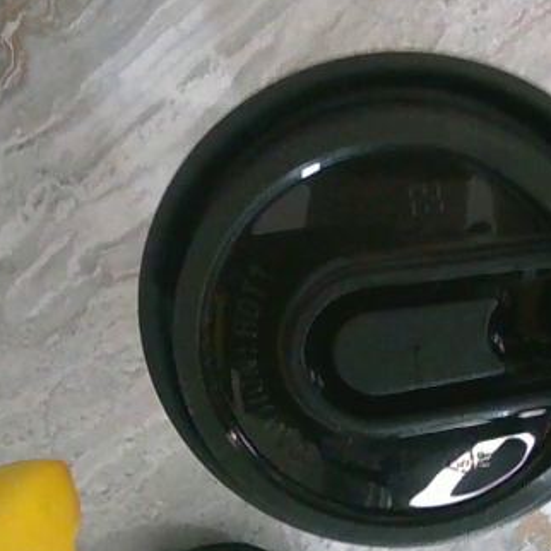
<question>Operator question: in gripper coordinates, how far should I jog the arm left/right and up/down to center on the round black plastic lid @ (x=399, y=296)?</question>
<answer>right 0.2 centimeters; up 2.1 centimeters</answer>
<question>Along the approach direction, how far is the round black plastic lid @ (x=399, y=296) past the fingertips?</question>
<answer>1.8 centimeters</answer>
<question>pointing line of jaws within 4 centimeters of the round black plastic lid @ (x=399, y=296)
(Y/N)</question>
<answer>Y</answer>
